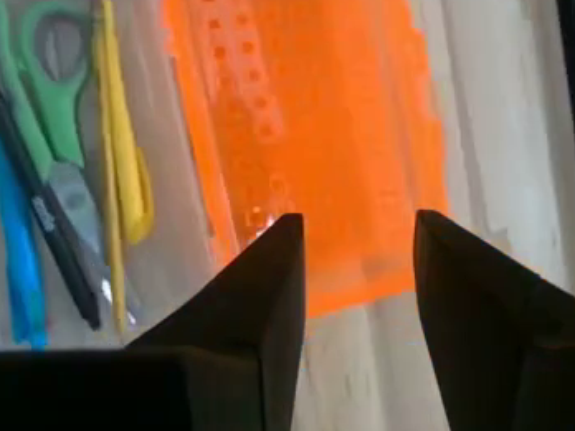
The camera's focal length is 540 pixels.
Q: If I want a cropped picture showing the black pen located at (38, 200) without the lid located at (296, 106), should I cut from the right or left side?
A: right
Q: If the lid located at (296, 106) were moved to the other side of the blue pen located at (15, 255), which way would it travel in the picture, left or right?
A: left
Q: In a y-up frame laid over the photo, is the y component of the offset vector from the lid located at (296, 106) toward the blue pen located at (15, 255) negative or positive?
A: negative
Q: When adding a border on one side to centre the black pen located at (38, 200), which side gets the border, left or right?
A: left
